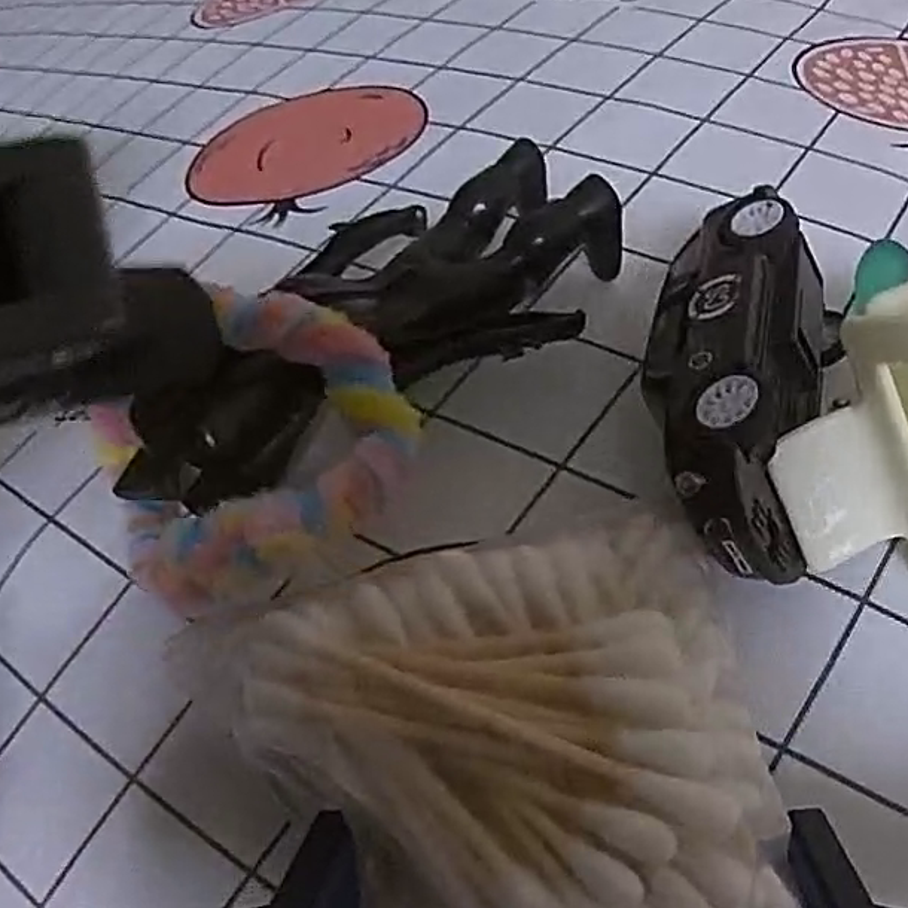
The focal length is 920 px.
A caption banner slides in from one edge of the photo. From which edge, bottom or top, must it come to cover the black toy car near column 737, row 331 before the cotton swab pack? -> top
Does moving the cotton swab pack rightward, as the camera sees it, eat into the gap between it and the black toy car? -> yes
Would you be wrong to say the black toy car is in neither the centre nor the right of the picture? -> yes
